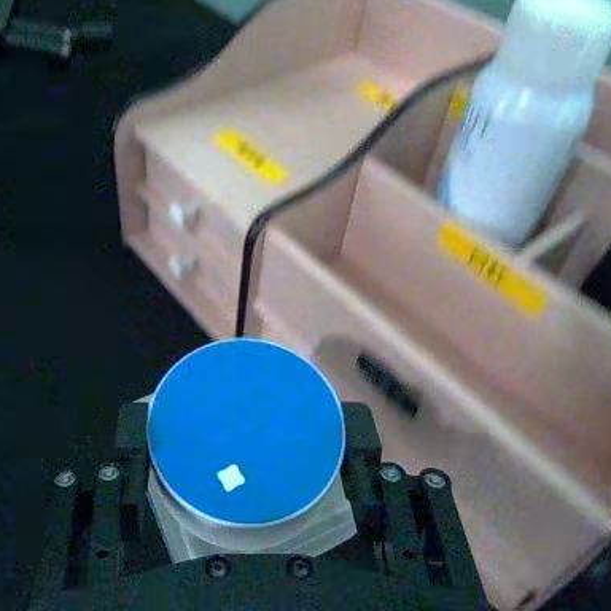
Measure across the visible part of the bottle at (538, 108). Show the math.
Real size ≈ 4.3 cm
Opposite edges: (476, 78), (583, 130)
Size in pixels = √((583 - 476)² + (130 - 78)²) = 119 px
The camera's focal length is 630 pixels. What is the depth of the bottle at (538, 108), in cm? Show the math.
Distance = focal length · real size / size in pixels = 630 · 4.3 / 119 = 22.8 cm
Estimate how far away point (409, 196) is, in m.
0.275
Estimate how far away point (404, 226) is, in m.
0.285
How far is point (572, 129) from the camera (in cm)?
22.8
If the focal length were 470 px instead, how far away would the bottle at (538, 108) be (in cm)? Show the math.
Distance = focal length · real size / size in pixels = 470 · 4.3 / 119 = 17.0 cm
